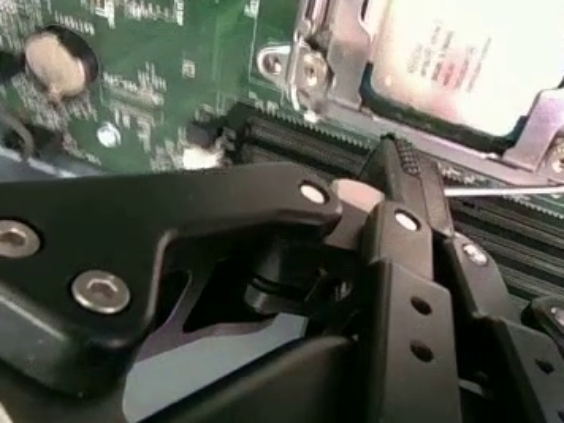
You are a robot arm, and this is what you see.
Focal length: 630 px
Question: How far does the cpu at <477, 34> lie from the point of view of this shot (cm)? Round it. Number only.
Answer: 14

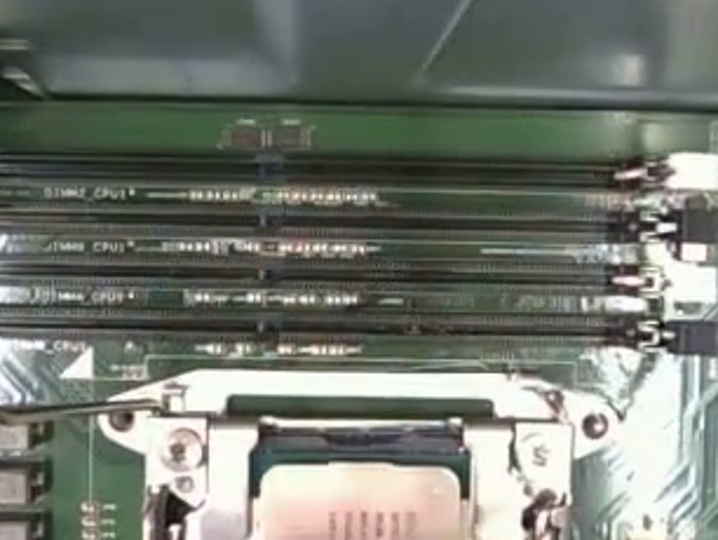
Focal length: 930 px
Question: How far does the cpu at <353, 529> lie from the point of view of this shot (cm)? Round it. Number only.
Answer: 18

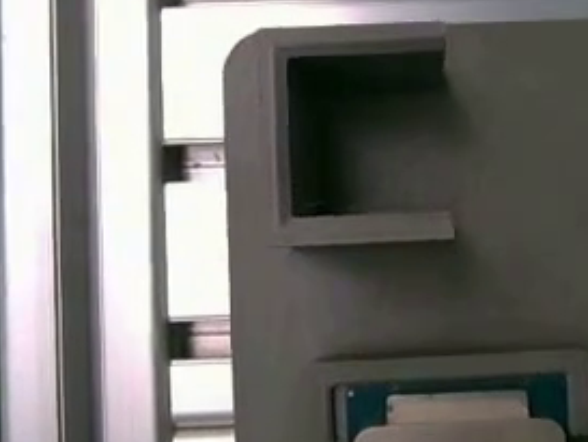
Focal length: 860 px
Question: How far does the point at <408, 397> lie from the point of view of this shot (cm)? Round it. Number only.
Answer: 17

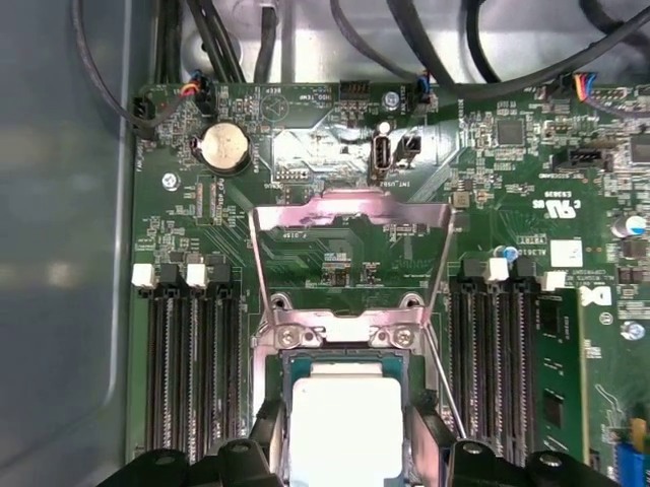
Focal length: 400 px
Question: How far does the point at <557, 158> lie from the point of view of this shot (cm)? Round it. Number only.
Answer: 17

